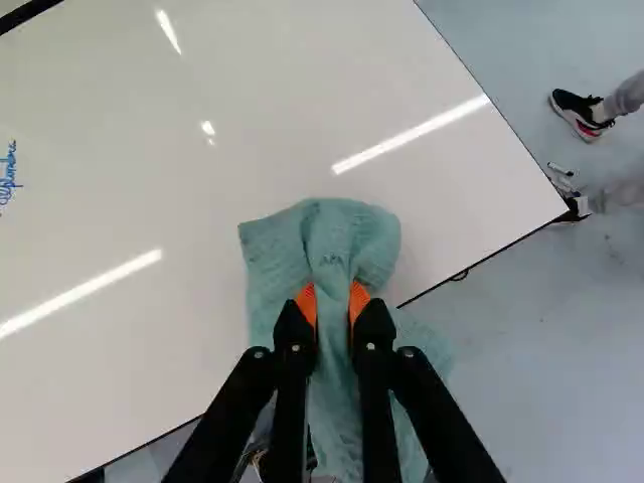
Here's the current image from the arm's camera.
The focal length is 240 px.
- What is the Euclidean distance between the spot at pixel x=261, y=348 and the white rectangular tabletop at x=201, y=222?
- 18.4 cm
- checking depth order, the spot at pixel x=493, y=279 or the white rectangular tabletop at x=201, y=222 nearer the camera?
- The nearer one is the white rectangular tabletop at x=201, y=222.
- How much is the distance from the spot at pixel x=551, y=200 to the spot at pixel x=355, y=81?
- Roughly 26.2 cm.
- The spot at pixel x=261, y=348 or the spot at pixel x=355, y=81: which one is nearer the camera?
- the spot at pixel x=261, y=348
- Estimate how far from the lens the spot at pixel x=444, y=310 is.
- Around 100.1 cm.
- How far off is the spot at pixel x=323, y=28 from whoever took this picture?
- That's 30.2 cm.
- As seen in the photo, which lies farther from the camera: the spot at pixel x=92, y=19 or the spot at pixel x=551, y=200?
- The spot at pixel x=92, y=19.
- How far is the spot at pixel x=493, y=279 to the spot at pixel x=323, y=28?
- Looks like 108.3 cm.
